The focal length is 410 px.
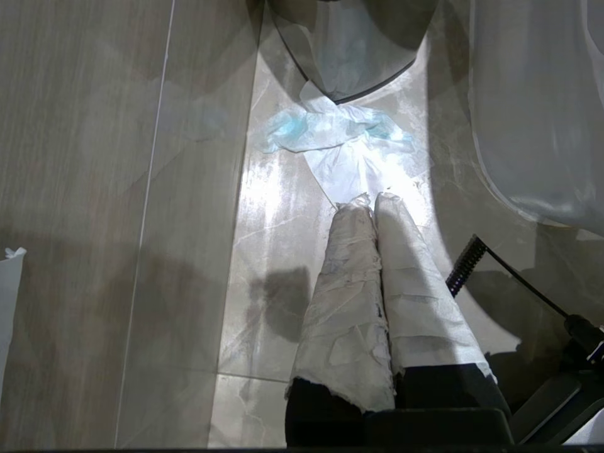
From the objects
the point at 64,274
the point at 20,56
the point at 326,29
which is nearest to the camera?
the point at 20,56

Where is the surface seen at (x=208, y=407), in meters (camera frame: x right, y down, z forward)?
(-0.135, 0.267, 0.615)

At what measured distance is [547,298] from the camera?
62.0 cm

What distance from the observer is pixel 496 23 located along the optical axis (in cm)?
54.3

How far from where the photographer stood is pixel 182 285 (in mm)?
453

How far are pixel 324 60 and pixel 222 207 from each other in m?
0.233

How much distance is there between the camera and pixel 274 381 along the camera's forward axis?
0.645m

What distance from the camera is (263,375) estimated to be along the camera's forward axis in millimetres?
643

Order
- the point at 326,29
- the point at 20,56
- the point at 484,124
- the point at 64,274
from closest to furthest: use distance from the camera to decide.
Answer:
the point at 20,56 → the point at 64,274 → the point at 326,29 → the point at 484,124

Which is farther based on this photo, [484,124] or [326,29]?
[484,124]

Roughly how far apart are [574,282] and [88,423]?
26.57 inches

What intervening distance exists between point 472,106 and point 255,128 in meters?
0.351

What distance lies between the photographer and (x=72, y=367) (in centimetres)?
28.2

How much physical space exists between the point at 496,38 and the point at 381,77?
0.551 ft

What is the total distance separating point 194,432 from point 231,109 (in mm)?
440

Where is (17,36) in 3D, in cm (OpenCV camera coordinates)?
(-13.4, -9.0, 20.5)

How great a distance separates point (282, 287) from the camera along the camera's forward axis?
0.621 metres

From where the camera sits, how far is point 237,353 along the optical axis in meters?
0.636

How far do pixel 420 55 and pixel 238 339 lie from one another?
538 mm

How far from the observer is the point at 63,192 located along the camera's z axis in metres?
0.251

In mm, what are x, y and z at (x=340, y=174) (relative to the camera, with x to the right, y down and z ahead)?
(62, -81, 632)

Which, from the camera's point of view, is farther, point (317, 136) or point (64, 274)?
point (317, 136)

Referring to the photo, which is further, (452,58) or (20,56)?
(452,58)
